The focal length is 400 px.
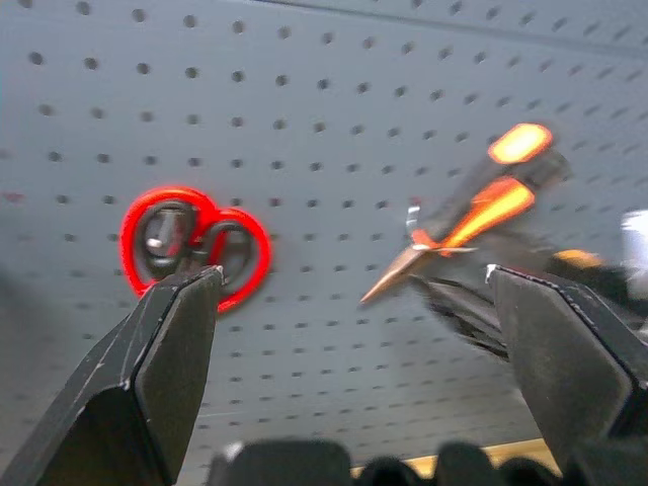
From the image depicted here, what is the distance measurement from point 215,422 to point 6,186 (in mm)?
226

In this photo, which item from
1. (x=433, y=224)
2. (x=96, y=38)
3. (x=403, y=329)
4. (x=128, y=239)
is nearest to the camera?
(x=96, y=38)

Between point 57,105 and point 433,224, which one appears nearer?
point 57,105

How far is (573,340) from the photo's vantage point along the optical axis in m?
0.074

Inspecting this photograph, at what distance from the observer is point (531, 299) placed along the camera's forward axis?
90 millimetres

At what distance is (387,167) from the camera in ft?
0.833

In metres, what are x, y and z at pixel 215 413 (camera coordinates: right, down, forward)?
(-0.088, 0.137, 0.321)

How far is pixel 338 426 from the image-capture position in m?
0.359

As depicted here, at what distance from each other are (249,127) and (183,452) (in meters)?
0.184

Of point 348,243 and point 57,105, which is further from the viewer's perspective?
point 348,243

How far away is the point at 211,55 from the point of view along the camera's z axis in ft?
0.678

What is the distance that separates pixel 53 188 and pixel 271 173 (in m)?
0.122

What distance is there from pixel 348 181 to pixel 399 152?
37 mm

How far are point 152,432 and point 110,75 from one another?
0.650ft

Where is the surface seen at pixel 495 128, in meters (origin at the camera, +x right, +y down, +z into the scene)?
(0.112, -0.076, 0.259)

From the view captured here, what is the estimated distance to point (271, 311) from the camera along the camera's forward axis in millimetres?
285

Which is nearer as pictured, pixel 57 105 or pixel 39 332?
pixel 57 105

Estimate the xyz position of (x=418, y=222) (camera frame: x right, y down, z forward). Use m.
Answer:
(0.065, -0.016, 0.275)

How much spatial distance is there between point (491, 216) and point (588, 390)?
20.0cm

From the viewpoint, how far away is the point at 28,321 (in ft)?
0.826

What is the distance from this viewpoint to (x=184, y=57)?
0.205 metres

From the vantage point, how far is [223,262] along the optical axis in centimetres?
25.7

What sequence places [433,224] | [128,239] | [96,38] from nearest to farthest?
[96,38] → [128,239] → [433,224]
